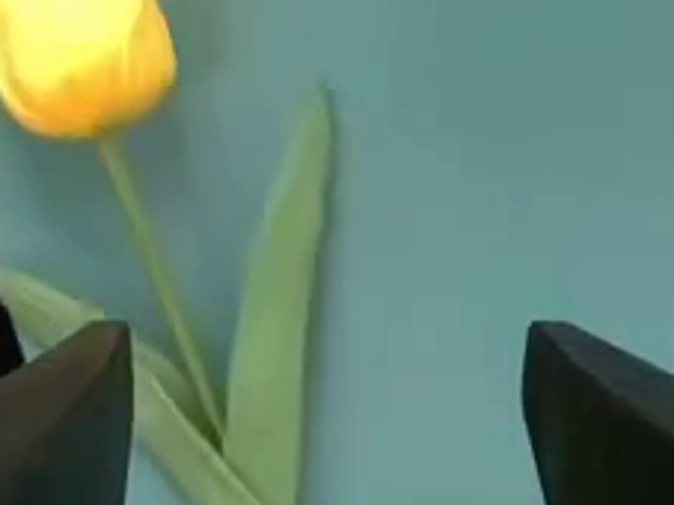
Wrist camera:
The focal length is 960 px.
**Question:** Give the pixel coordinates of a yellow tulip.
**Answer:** <72, 13>

